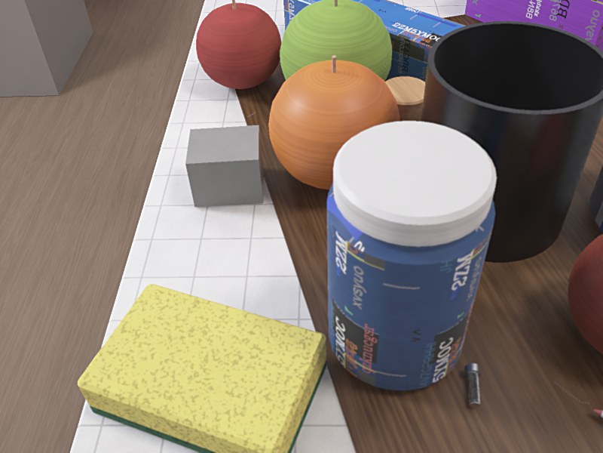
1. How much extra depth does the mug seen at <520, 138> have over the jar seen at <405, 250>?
Depth difference is 6 centimetres.
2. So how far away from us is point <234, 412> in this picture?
It's 27 centimetres away.
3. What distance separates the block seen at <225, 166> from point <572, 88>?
Around 20 centimetres, point to point.
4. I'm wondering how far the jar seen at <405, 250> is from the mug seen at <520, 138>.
I'd say 10 centimetres.
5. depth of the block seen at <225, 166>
I'd estimate 38 centimetres.
